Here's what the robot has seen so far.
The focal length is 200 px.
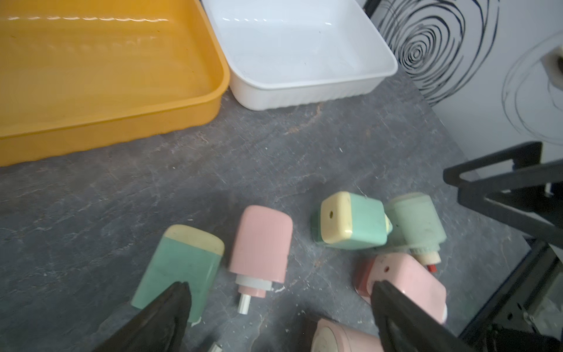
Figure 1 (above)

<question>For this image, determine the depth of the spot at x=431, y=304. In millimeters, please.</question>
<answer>216</answer>
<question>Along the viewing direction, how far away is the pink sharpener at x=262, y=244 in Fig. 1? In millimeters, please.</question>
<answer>188</answer>
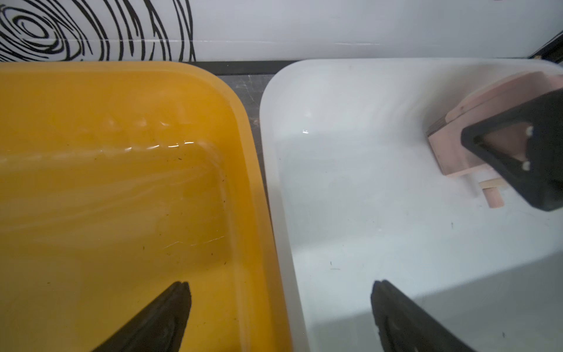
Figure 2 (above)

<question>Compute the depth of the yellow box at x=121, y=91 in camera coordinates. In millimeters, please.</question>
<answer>132</answer>
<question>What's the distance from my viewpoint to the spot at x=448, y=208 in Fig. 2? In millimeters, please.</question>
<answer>209</answer>
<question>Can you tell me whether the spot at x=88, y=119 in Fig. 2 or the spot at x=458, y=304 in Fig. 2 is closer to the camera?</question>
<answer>spot at x=88, y=119 in Fig. 2</answer>
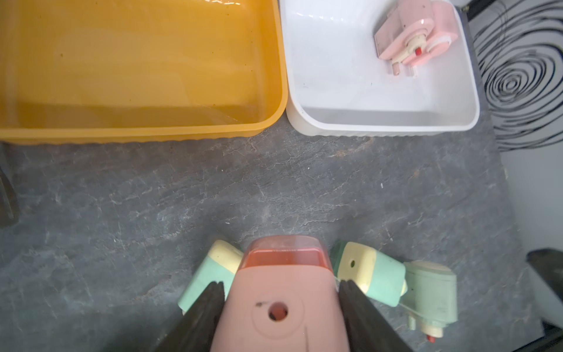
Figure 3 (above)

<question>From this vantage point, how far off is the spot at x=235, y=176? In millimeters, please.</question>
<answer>293</answer>
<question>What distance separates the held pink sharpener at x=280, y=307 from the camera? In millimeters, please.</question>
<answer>80</answer>
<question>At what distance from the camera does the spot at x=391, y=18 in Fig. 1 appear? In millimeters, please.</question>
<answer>601</answer>
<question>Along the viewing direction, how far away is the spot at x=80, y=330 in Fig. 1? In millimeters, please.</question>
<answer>187</answer>
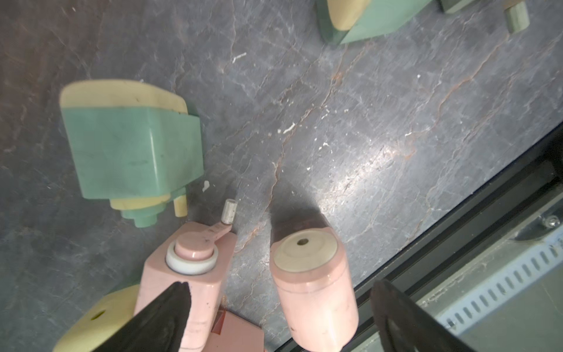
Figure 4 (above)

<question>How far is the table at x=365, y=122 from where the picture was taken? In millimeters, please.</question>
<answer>190</answer>
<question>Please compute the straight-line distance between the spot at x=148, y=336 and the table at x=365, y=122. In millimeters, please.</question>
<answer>205</answer>
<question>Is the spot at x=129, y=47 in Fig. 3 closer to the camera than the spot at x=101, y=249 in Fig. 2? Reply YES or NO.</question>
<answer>NO.</answer>
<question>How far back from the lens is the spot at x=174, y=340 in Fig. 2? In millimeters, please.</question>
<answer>85</answer>
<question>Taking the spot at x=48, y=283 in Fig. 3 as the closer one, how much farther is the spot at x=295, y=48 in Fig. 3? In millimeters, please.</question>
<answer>121</answer>
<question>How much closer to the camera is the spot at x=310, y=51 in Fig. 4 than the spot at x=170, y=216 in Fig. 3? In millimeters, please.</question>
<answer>87</answer>
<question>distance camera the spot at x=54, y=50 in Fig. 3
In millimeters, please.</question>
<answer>254</answer>
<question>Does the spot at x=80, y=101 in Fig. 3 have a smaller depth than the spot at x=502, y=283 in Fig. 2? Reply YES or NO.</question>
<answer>NO.</answer>
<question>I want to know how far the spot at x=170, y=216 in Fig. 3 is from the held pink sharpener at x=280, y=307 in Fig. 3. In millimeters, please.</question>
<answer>236</answer>
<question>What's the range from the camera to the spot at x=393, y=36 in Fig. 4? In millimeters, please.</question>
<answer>177</answer>
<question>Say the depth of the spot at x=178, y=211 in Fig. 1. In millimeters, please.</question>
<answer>250</answer>
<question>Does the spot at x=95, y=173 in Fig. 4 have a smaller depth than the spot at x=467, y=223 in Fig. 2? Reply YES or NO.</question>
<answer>YES.</answer>
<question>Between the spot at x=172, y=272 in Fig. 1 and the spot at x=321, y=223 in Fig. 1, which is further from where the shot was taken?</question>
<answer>spot at x=321, y=223 in Fig. 1</answer>
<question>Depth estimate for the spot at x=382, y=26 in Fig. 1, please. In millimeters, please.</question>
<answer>630</answer>
